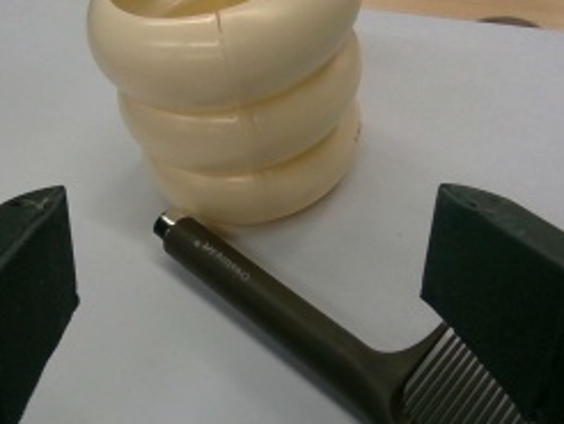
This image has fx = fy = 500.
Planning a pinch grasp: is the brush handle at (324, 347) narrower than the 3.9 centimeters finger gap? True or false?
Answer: true
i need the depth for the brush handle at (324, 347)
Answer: The brush handle at (324, 347) sits about 17.1 centimeters away.
